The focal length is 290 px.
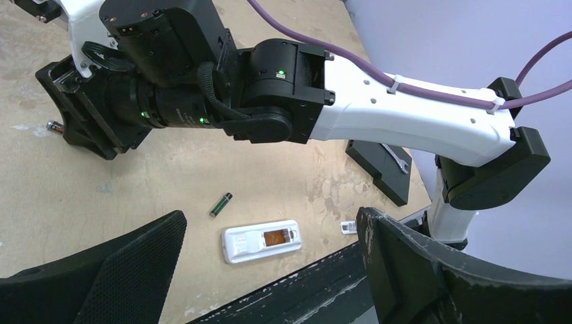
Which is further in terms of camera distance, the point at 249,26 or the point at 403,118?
the point at 249,26

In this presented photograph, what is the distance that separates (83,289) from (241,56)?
9.12 inches

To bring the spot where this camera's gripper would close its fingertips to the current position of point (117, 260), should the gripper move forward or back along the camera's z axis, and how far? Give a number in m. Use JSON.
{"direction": "back", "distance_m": 0.064}

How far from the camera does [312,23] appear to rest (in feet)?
2.58

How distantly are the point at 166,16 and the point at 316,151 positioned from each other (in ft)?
1.45

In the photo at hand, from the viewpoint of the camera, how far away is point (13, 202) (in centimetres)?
29.1

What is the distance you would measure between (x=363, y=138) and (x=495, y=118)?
12.4 cm

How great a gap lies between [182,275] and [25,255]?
0.510 ft

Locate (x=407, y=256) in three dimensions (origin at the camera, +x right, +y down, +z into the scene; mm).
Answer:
(37, 29, 93)

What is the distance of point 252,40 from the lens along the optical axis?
607mm

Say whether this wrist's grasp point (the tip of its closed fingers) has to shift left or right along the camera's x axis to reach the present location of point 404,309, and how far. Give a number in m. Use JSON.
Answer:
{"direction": "right", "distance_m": 0.045}

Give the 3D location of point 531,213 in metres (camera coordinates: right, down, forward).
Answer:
(0.580, 0.118, 0.690)

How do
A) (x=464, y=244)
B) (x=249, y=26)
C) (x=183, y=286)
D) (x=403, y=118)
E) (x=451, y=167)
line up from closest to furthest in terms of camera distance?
(x=403, y=118), (x=451, y=167), (x=183, y=286), (x=464, y=244), (x=249, y=26)

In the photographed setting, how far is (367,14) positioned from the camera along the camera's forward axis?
95.5 cm

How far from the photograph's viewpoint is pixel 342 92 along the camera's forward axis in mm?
241

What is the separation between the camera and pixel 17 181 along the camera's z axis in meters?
0.30

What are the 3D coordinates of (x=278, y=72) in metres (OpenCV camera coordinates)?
(-0.009, -0.074, 0.233)

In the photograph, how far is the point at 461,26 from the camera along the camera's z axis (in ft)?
2.46

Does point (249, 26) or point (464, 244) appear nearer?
point (464, 244)

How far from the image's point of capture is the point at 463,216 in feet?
1.36

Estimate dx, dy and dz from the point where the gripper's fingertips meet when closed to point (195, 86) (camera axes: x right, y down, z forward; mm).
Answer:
(-68, -87, 84)

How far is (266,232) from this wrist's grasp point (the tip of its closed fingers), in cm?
29.8

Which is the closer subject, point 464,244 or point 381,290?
point 381,290

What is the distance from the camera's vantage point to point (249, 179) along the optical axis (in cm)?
47.5

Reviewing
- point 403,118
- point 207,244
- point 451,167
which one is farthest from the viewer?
point 207,244

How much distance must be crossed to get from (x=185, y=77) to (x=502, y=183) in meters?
0.31

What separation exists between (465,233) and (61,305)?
542 millimetres
